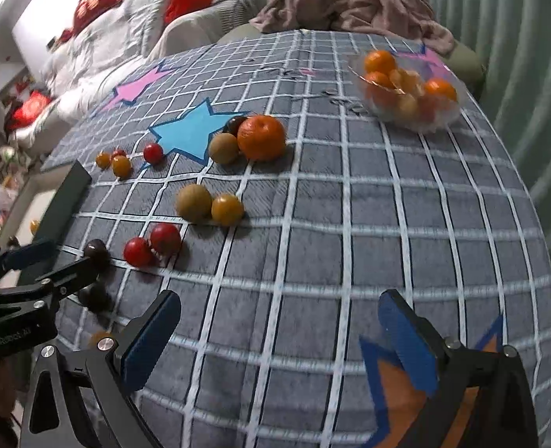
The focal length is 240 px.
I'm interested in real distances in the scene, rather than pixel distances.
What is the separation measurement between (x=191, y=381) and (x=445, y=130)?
1.004 feet

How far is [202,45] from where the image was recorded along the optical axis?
2.321 feet

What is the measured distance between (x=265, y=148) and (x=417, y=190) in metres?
0.121

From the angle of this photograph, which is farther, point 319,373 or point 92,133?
point 92,133

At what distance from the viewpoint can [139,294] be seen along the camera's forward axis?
0.148m

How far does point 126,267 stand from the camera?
0.161 meters

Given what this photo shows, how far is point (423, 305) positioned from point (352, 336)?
47mm

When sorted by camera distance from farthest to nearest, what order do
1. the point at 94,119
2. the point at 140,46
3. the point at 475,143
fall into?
1. the point at 140,46
2. the point at 94,119
3. the point at 475,143

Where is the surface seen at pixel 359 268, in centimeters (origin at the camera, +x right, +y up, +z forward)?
(5.0, -2.7, 13.6)

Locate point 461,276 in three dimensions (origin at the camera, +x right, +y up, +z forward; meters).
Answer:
(0.120, -0.034, 0.120)

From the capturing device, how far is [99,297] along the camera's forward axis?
0.447 ft

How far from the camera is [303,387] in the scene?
0.345ft

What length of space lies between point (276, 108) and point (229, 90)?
0.094 metres

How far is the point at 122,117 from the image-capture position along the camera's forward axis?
1.037 feet

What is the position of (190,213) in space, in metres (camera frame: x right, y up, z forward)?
(-0.059, 0.007, 0.160)

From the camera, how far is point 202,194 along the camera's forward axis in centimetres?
16.2

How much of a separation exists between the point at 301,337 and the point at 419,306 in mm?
71

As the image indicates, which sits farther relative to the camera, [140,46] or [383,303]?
[140,46]

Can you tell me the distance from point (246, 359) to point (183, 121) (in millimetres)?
258

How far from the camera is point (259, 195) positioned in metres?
0.176

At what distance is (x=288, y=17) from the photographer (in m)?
0.595

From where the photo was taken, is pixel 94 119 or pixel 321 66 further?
pixel 94 119

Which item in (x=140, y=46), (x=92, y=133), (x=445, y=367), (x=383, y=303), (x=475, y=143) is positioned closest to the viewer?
(x=445, y=367)
